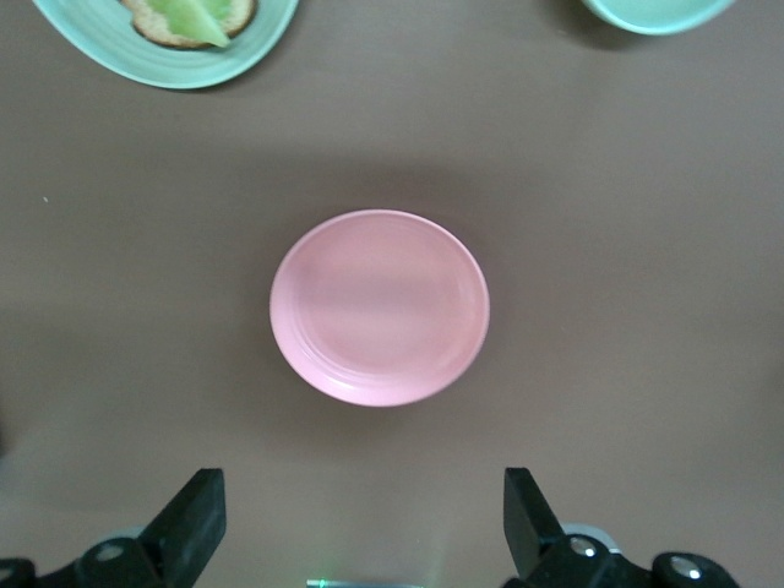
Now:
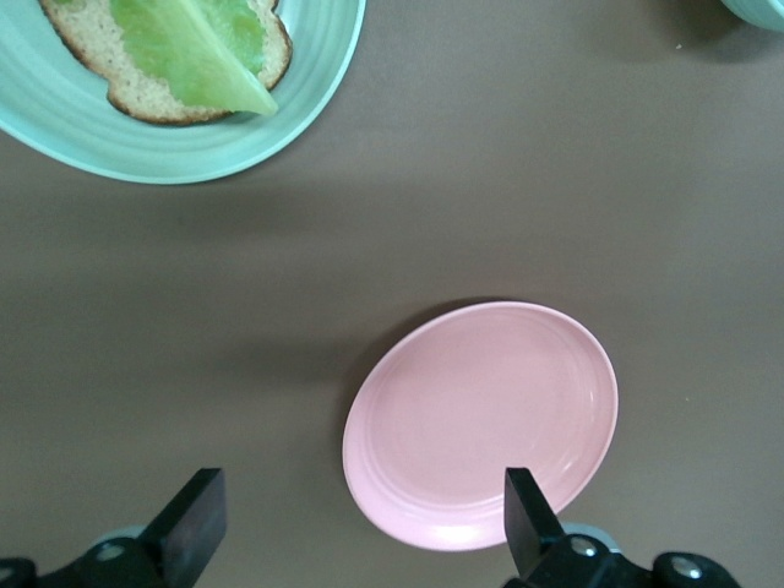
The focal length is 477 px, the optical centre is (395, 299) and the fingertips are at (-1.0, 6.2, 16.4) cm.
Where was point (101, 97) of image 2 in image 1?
[127, 23]
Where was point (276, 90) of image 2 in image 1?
[244, 31]
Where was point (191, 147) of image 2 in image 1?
[184, 65]
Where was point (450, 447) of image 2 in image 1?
[359, 325]
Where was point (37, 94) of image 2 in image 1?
[89, 16]
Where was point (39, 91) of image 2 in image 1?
[91, 14]
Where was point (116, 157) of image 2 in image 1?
[135, 65]
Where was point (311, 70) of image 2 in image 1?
[269, 20]
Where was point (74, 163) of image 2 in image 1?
[107, 66]
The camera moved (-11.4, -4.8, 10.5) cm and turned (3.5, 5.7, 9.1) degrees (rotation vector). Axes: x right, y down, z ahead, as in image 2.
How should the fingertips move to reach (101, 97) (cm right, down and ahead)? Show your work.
In image 1: (127, 23)
Lens distortion: small
Without the rotation = (127, 23) rotated by (-3.5, -5.7, -9.1) degrees = (30, 94)
Parallax in x = 30 - 101 = -71 px
Pixels from centre = 30 - 395 = -365 px
Depth = (focal length · move right - pixels from centre · move ahead) / parallax = (477 · (-11.4) - (-365) · 10.5) / (-71) = (-5437.8 - (-3832.5)) / (-71) = -1605.3 / (-71) = 22.6 cm
Right of the camera ≈ -14.1 cm
Down from the camera ≈ -9.8 cm
From the fingertips = (right, down, depth) - fingertips = (-14.1, -9.8, 22.6) - (-1.0, 6.2, 16.4) = (-13.1, -16.0, 6.2) cm
Is that point where the fingertips would close? no
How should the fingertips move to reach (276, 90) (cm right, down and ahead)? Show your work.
In image 1: (244, 31)
Lens distortion: small
Without the rotation = (244, 31) rotated by (-3.5, -5.7, -9.1) degrees = (156, 89)
Parallax in x = 156 - 276 = -120 px
Pixels from centre = 156 - 395 = -239 px
Depth = (focal length · move right - pixels from centre · move ahead) / parallax = (477 · (-11.4) - (-239) · 10.5) / (-120) = (-5437.8 - (-2509.5)) / (-120) = -2928.3 / (-120) = 24.4 cm
Right of the camera ≈ -6.2 cm
Down from the camera ≈ -10.8 cm
From the fingertips = (right, down, depth) - fingertips = (-6.2, -10.8, 24.4) - (-1.0, 6.2, 16.4) = (-5.2, -17.0, 8.0) cm
Is that point where the fingertips would close? no
